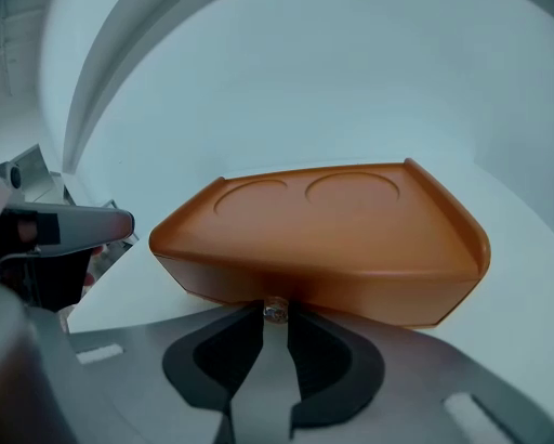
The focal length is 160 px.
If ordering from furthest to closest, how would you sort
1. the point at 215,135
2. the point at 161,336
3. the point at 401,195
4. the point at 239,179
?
the point at 215,135 → the point at 239,179 → the point at 401,195 → the point at 161,336

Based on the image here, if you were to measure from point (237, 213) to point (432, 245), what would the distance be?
0.498 ft

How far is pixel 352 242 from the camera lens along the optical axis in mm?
101

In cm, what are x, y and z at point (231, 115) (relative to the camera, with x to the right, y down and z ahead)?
(-14.7, -33.8, 45.4)

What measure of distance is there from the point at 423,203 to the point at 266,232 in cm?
13.2

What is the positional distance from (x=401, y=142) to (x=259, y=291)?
19.25 inches

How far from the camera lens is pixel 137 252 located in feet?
0.863

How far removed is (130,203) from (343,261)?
1572 mm

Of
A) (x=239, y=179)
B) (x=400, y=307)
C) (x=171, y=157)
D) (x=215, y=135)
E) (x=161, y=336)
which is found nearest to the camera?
(x=161, y=336)

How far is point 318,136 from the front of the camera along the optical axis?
416 mm

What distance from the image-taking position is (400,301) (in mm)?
84

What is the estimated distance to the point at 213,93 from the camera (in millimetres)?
425

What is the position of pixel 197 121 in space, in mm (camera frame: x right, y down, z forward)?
(-286, -359, 499)

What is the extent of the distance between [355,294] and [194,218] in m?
0.155

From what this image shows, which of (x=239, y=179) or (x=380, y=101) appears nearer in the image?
(x=239, y=179)

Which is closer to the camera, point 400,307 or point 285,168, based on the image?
point 400,307

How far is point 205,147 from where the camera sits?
55.5cm

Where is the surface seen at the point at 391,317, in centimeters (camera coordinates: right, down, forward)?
(8.3, 7.0, 9.4)

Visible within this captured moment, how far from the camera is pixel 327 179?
0.161 metres

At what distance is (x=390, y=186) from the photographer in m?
0.128

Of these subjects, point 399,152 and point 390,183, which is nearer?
point 390,183

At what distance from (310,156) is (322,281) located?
0.435 metres

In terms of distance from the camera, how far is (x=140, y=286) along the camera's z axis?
0.193 meters
